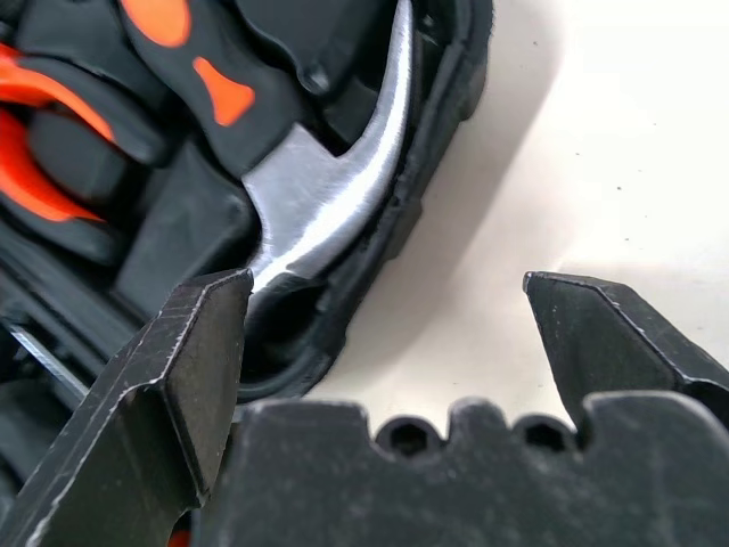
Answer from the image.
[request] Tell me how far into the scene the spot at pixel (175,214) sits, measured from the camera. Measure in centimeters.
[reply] Close to 13.7 cm.
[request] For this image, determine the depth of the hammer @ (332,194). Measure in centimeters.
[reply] About 11.5 cm from the camera.
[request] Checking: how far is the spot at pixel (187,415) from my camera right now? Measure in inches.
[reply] It's roughly 2.5 in from the lens.
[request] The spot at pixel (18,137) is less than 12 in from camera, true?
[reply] Yes
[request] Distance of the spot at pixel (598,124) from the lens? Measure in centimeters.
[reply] 11.6 cm.
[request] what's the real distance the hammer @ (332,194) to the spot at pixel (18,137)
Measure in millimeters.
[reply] About 125 mm.
